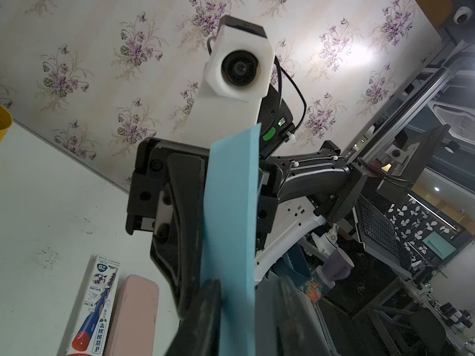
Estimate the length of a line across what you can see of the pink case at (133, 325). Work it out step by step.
Physical size ~ 7.1 cm
Opposite edges: (111, 323), (155, 327)
Apparent size = sqrt((155 - 111)**2 + (327 - 323)**2) = 44 px
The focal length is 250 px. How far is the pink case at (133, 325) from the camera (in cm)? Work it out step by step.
Depth = focal length * physical size / apparent size = 250 * 7.1 / 44 = 40.3 cm
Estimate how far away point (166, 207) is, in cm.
16.8
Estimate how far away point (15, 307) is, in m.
0.353
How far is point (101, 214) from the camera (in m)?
0.583
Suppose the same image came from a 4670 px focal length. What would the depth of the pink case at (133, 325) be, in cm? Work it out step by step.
Depth = focal length * physical size / apparent size = 4670 * 7.1 / 44 = 753.6 cm
